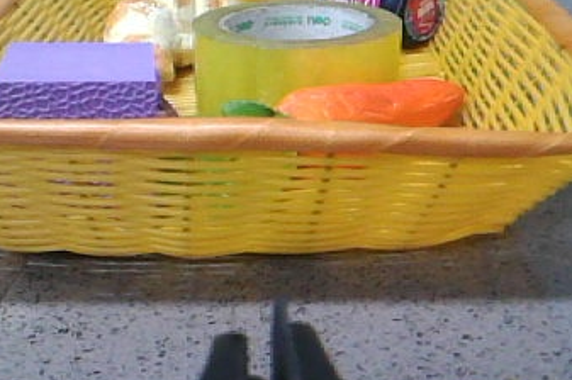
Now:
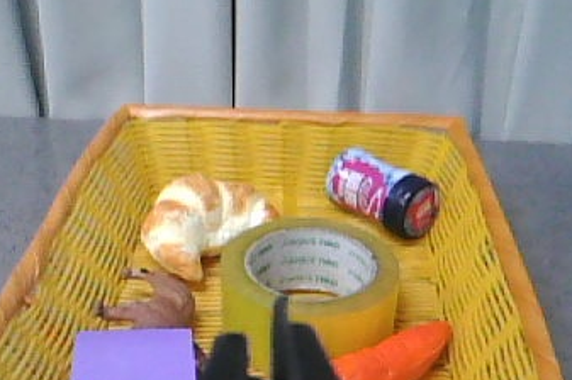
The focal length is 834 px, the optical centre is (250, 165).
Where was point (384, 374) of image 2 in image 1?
[388, 103]
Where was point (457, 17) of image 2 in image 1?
out of view
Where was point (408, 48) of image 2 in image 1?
out of view
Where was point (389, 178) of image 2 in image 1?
out of view
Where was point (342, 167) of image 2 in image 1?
out of view
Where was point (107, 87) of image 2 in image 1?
out of view
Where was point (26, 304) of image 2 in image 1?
out of view
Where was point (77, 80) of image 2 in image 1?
out of view
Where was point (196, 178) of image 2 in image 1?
out of view
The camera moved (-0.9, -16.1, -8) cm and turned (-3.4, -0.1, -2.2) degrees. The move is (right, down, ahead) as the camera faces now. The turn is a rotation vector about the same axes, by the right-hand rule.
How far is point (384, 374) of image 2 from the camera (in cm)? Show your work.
In image 1: (388, 103)
Lens distortion: small
Corrected for the turn = (388, 103) rotated by (3.4, 0.1, 2.2) degrees = (394, 58)
Disparity in y = 58 − 374 = -316 px
Pixels from centre = 58 − 165 = -107 px
Depth = (focal length × move down − pixels from centre × move ahead) / disparity = (834 × (-16.1) − (-107) × (-8)) / (-316) = (-13427.4 − 856) / (-316) = -14283.4 / (-316) = 45.2 cm
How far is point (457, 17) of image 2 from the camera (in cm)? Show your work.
In image 1: out of view, so can't triangulate
Estimated depth ≈ 76.3 cm
